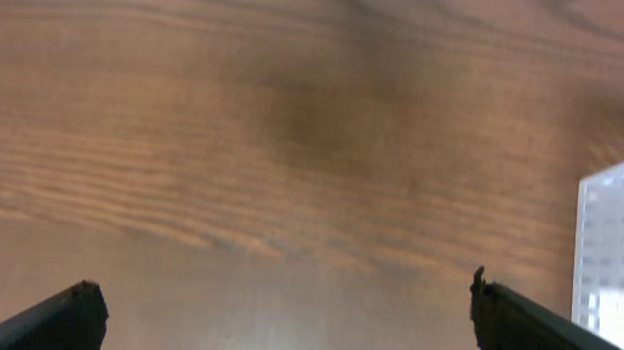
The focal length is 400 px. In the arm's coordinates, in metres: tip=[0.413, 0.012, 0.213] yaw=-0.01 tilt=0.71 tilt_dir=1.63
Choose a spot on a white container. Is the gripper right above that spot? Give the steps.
White container: at (619, 274)
Where the gripper would land: (300, 280)
Offset right in the picture ~ 0.200 m
Offset up in the picture ~ 0.005 m
Picture right, in the arm's axes = (cos(yaw), sin(yaw)) = (cos(-0.01), sin(-0.01)) = (1.000, -0.010)
Picture up, in the arm's axes = (-sin(yaw), cos(yaw)) = (0.010, 1.000)
Move = offset right * picture right + offset up * picture up = 0.200 * (1.000, -0.010) + 0.005 * (0.010, 1.000) = (0.200, 0.003) m
Target = tip + move = (0.413, 0.012) + (0.200, 0.003) = (0.613, 0.015) m
Distance to move = sqrt(0.200**2 + 0.003**2) = 0.200 m
Lined up (within 0.02 m)? 0.200 >= 0.02, so no
